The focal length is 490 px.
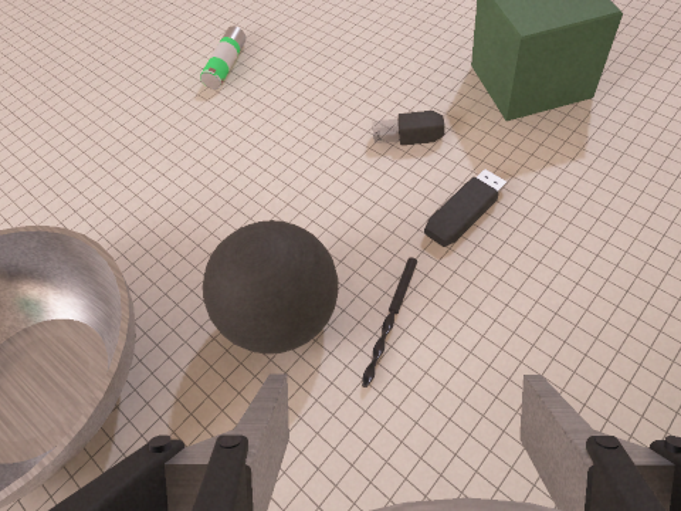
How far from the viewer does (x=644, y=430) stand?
0.187 m

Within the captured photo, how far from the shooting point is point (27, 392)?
0.233 m

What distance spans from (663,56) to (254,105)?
0.260m

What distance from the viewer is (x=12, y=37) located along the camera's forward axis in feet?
1.339

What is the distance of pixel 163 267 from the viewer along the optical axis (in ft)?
0.868

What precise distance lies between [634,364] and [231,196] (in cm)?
21.8

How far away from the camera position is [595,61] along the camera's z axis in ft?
0.861

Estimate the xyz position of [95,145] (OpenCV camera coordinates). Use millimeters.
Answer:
(-155, -70, 324)

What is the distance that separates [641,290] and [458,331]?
0.283 feet

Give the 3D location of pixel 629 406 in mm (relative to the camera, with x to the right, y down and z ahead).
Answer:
(117, 61, 193)

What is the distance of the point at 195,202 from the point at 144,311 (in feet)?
0.226

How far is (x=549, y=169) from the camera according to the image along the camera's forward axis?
0.262m

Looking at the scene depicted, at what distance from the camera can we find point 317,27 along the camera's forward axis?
362 mm

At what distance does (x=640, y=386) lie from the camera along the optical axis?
196mm
